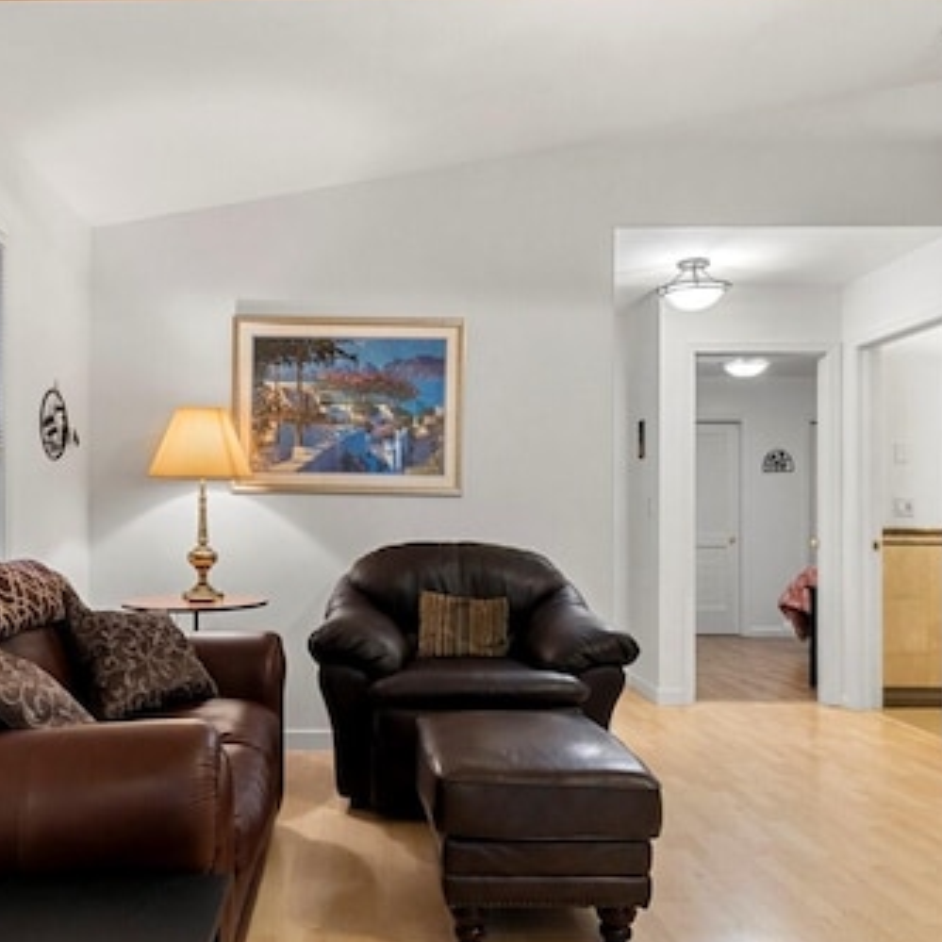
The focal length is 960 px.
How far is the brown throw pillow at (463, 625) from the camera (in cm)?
377.3
